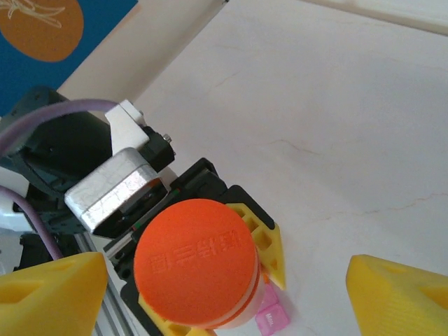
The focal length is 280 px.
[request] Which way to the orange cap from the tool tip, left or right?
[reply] The answer is left.
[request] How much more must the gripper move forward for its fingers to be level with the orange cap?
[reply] Approx. 0.4 inches.
